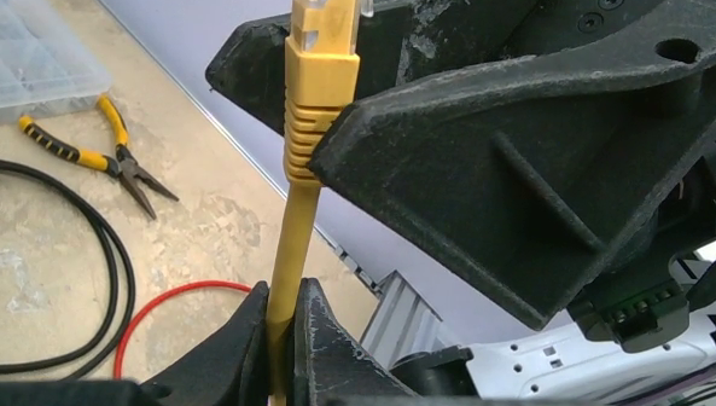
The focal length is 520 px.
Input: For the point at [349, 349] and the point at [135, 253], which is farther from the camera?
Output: The more distant is the point at [135, 253].
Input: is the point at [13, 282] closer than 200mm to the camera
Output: nope
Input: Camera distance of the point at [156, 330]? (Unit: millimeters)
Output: Roughly 427mm.
